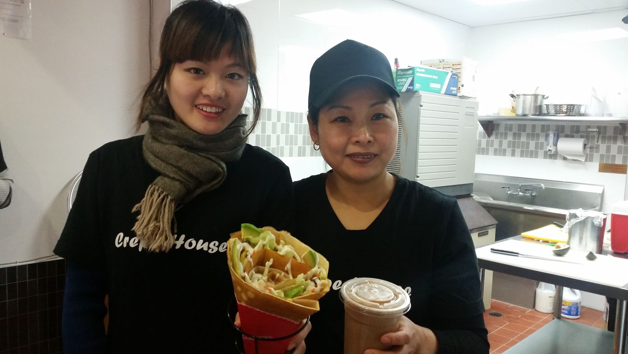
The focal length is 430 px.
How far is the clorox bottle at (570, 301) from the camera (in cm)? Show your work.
Opposite edges: (572, 288), (570, 319)
True size ≈ 29.2 cm
Size in pixels = √((572 − 570)² + (319 − 288)²) = 31 px
Depth = focal length × true size / size in pixels = 430 × 29.2 / 31 = 405.0 cm
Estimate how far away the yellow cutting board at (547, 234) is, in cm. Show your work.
Opposite edges: (521, 233), (567, 240)
True size ≈ 29.0 cm
Size in pixels = √((567 − 521)² + (240 − 233)²) = 47 px
Depth = focal length × true size / size in pixels = 430 × 29.0 / 47 = 265.3 cm
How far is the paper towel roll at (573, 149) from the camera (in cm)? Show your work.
Opposite edges: (556, 149), (585, 149)
True size ≈ 29.4 cm
Size in pixels = 585 − 556 = 29 px
Depth = focal length × true size / size in pixels = 430 × 29.4 / 29 = 435.9 cm
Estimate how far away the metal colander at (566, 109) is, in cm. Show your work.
Opposite edges: (546, 110), (582, 110)
True size ≈ 34.9 cm
Size in pixels = 582 − 546 = 36 px
Depth = focal length × true size / size in pixels = 430 × 34.9 / 36 = 416.9 cm
